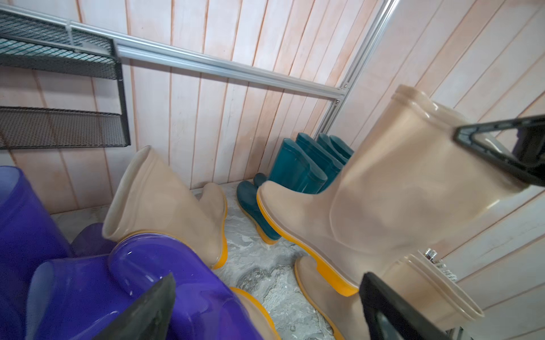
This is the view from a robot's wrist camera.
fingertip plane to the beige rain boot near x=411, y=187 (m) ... 0.14
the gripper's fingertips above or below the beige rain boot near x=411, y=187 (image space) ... below
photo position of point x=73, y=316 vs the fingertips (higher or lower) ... lower
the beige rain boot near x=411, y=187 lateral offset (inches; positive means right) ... 7
